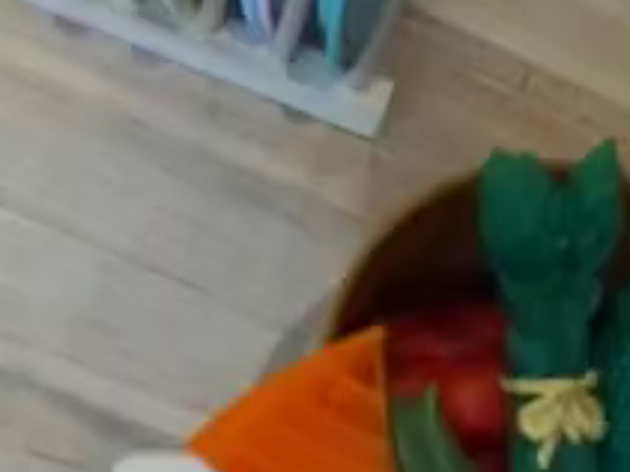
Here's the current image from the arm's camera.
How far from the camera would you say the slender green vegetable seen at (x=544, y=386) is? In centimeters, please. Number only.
25.5

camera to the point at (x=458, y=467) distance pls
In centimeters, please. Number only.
25.5

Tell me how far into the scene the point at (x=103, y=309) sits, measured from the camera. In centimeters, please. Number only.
33.2

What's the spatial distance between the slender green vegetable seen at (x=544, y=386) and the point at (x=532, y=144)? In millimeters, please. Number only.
157

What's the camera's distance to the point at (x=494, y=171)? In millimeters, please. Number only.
266

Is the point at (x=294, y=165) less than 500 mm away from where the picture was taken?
Yes

